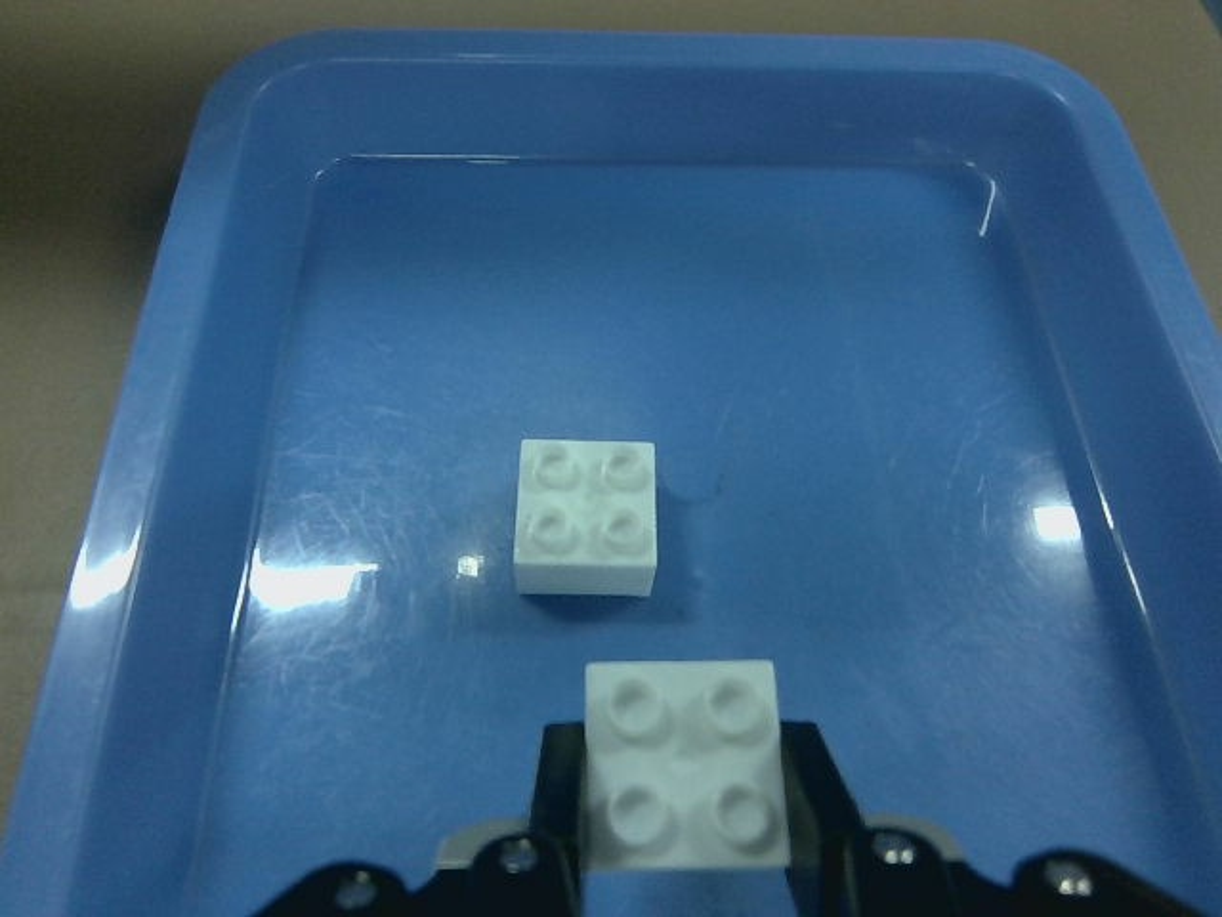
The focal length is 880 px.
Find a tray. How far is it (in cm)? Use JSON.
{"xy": [871, 277], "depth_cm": 26.4}
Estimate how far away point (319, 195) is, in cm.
27.2
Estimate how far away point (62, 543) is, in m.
0.21
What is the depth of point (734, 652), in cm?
20.7
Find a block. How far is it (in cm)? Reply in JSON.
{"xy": [684, 782], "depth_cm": 14.1}
